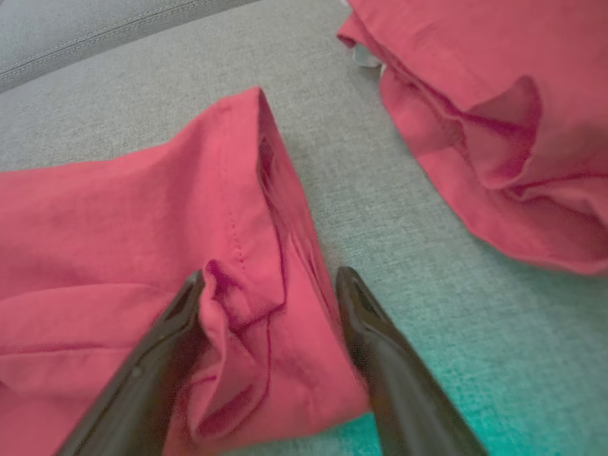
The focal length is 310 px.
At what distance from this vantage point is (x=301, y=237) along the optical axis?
10.0cm

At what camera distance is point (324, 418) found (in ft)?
0.250

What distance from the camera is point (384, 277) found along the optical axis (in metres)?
0.098

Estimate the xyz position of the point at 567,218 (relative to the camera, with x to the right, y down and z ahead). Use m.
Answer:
(0.071, -0.002, 0.090)

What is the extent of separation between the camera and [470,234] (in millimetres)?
104

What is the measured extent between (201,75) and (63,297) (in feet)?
0.446

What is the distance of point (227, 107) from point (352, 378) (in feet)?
0.328

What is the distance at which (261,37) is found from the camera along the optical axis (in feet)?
0.617

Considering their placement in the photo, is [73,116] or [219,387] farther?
[73,116]

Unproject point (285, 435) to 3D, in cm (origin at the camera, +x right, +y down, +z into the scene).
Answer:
(-0.5, 5.4, 7.7)

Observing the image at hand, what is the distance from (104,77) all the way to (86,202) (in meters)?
0.135

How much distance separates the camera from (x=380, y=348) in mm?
74

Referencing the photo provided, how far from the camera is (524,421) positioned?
77 millimetres

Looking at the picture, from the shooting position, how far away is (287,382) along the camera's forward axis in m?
0.081

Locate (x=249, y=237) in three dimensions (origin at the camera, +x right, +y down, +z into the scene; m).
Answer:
(-0.017, 0.003, 0.096)

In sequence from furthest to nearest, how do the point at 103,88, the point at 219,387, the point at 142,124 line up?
the point at 103,88, the point at 142,124, the point at 219,387

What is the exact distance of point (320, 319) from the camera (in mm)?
83

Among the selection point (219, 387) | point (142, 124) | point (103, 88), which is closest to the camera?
point (219, 387)

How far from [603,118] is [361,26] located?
93 mm

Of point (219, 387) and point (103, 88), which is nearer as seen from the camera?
point (219, 387)

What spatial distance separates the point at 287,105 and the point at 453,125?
0.071 m

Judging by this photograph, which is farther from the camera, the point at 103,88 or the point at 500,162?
the point at 103,88

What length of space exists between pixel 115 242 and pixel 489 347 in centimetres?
11.7
